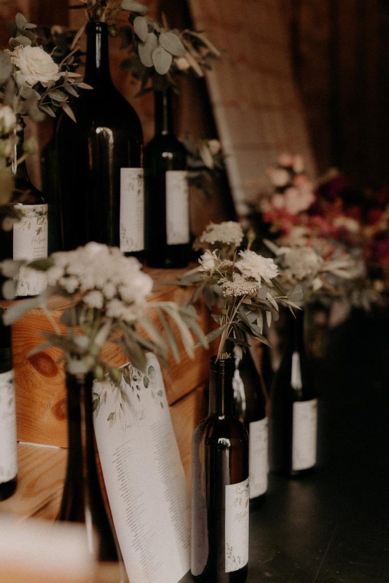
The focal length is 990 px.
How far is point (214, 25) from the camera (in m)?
2.222
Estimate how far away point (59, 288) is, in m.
1.062
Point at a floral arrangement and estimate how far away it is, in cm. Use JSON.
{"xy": [236, 287], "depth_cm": 130.6}
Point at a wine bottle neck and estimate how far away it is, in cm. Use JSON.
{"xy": [80, 424], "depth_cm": 111.1}
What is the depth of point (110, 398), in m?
1.335
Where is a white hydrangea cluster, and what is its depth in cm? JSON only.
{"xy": [102, 278], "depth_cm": 104.1}
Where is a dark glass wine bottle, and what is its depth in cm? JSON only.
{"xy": [100, 160], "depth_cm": 148.3}
